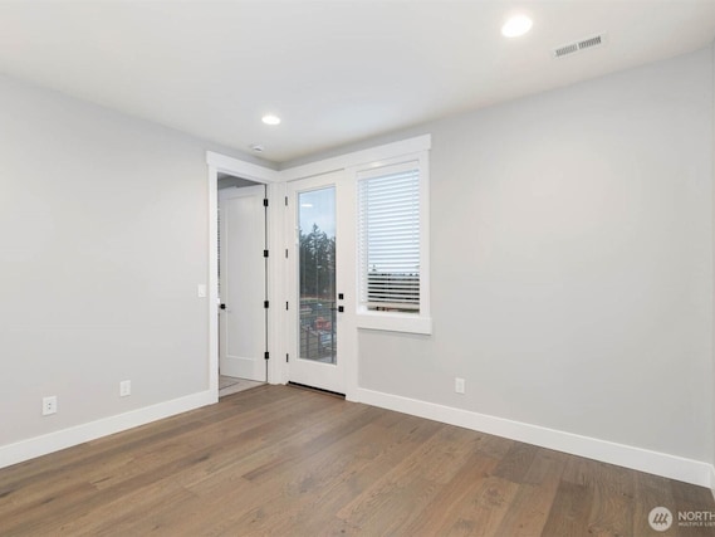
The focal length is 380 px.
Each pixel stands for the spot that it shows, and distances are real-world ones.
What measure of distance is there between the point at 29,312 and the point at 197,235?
4.81ft

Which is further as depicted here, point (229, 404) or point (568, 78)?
point (229, 404)

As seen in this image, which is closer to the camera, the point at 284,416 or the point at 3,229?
the point at 3,229

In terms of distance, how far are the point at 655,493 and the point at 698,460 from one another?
0.39 meters

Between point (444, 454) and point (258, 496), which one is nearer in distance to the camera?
point (258, 496)

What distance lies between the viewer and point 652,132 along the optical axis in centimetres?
248

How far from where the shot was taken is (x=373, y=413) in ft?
11.9

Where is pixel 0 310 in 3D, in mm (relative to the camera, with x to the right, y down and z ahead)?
(-2442, 284, 2641)

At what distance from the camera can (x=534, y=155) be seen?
2941mm

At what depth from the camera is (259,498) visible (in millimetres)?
2263

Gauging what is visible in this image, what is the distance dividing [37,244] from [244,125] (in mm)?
1872

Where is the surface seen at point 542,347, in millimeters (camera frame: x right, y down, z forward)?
(1411, 604, 2893)

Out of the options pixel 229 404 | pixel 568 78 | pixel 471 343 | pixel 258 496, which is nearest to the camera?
pixel 258 496

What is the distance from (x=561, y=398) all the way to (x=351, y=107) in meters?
2.79

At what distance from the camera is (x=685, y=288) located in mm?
2377

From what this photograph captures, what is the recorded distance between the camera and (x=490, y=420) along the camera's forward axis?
313 cm

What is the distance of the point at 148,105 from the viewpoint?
3.13 metres

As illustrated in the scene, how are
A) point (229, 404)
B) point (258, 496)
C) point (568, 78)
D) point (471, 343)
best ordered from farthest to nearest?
point (229, 404)
point (471, 343)
point (568, 78)
point (258, 496)

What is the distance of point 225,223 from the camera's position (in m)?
5.04

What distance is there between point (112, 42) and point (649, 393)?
401 cm

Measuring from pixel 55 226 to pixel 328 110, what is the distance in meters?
2.30

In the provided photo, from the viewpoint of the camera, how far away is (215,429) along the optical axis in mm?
3300

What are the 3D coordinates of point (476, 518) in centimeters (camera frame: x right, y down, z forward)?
(65, 135, 206)
